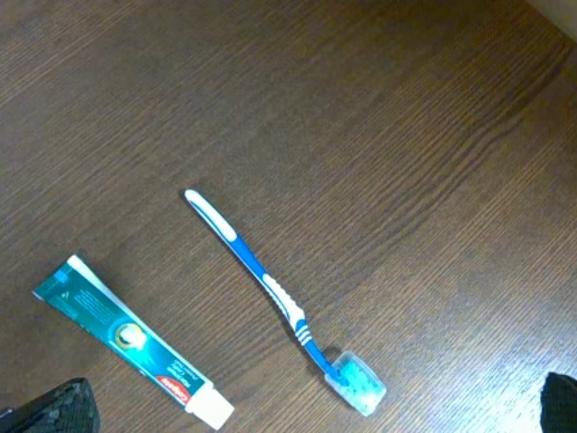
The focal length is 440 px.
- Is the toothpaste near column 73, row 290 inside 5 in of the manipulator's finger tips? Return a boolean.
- False
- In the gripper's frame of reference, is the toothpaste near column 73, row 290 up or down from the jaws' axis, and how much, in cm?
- Down 7.1 cm
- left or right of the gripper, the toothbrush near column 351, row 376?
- Right
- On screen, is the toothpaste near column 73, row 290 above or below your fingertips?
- Above
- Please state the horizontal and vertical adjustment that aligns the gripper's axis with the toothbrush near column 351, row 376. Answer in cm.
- Right 2.7 cm; down 11.8 cm
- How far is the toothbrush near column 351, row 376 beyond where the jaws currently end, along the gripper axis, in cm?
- 14.1 cm
